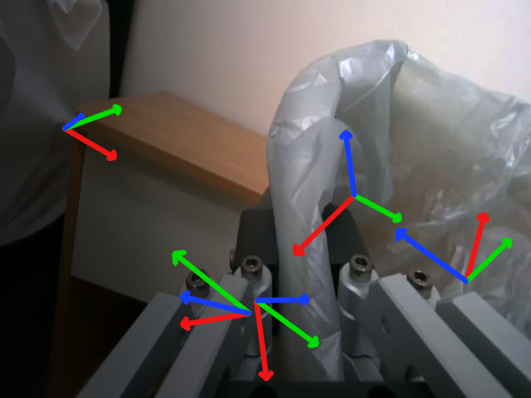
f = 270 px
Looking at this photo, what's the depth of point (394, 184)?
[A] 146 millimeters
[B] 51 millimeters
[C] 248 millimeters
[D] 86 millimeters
A
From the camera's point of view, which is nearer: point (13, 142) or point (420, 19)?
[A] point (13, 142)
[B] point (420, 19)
A
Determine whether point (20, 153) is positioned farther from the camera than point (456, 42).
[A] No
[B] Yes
A
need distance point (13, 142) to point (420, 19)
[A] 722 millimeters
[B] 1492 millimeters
A
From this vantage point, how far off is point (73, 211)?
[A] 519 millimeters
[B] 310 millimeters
B
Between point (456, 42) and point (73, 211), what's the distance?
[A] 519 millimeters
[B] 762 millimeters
B
